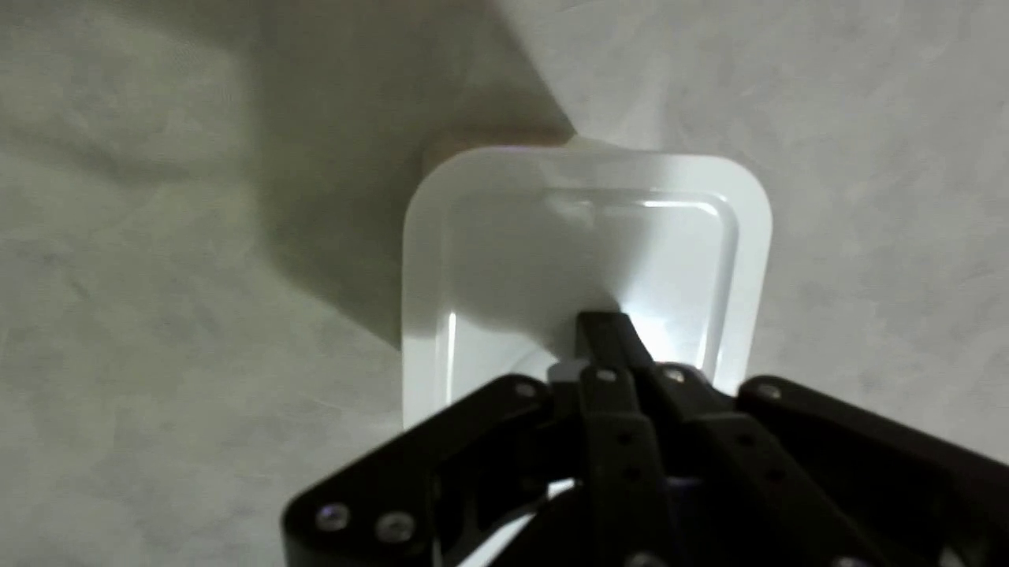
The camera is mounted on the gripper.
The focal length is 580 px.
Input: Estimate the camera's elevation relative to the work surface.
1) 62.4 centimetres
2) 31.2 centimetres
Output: 2
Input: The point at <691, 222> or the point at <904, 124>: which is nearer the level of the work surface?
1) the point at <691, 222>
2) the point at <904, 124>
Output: 2
